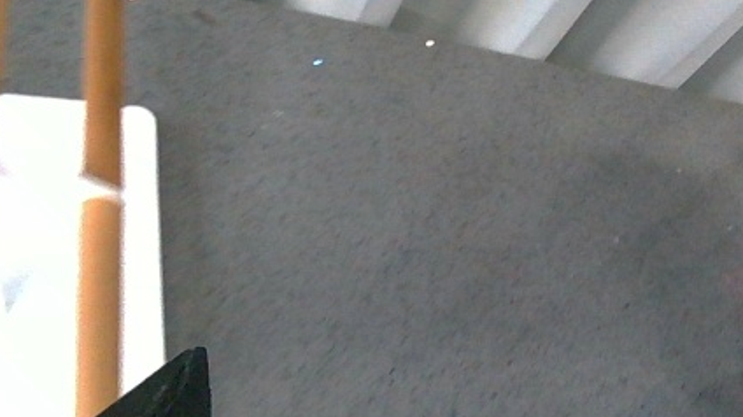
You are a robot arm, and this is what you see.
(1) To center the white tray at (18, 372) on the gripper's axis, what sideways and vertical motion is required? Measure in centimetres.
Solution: Move 19.0 centimeters to the left and 13.9 centimeters down.
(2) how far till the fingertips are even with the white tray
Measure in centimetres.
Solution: 15.9 centimeters in the pointing direction.
